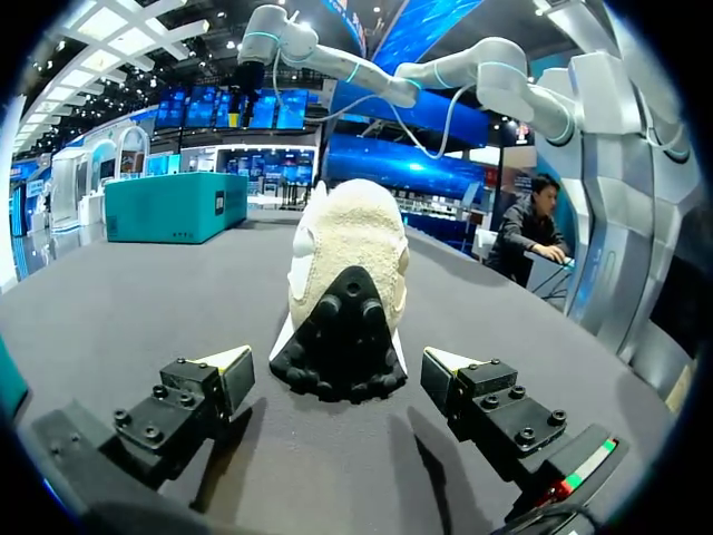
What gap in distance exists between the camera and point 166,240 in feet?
1.210

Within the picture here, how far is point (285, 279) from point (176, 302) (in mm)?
141

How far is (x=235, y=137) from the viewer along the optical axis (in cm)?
504.9

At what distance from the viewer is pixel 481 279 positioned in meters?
0.380

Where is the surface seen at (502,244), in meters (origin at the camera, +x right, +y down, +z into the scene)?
(0.942, -0.136, 1.226)

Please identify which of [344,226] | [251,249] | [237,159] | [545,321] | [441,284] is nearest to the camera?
[344,226]

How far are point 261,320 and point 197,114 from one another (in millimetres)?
6453

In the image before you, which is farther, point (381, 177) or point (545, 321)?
point (381, 177)

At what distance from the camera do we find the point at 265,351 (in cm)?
16.1

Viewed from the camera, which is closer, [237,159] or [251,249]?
[251,249]

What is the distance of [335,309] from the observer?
0.333 ft

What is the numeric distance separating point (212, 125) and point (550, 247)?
6359 millimetres

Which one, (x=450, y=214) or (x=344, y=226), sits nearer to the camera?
(x=344, y=226)

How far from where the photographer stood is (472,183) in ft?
7.723

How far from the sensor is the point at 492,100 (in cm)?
33.7

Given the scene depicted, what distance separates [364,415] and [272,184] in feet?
20.611

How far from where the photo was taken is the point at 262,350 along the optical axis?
16.1cm

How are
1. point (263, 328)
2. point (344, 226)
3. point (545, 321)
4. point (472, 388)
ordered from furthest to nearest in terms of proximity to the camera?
point (545, 321)
point (263, 328)
point (344, 226)
point (472, 388)

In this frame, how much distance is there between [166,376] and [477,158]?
17.571 ft

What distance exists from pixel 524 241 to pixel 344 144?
1865mm

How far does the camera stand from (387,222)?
0.362 feet

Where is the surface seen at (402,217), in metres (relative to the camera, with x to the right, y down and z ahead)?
(0.582, -0.537, 2.511)

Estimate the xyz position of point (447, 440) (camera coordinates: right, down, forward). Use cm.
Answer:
(5.5, 9.8, 9.8)
